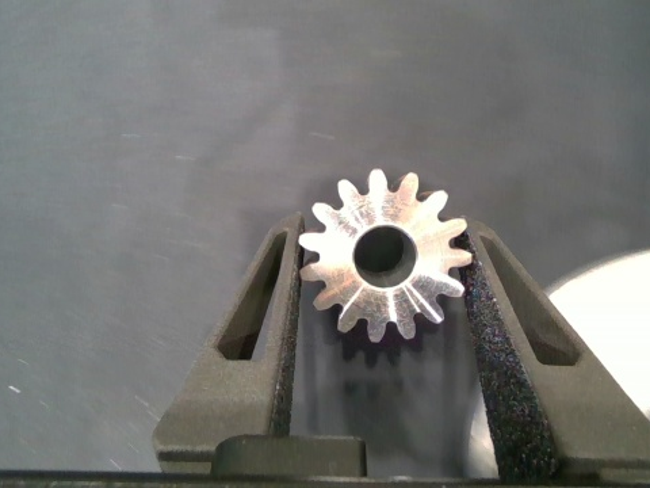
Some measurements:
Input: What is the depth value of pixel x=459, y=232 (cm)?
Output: 11.1 cm.
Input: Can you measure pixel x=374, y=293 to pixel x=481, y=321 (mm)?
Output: It comes to 28 mm.
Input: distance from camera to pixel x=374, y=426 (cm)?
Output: Estimated at 14.7 cm.
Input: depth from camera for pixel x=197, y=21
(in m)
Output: It's 0.140 m away.
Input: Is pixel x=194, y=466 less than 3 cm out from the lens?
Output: No.
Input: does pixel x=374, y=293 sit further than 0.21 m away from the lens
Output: No.
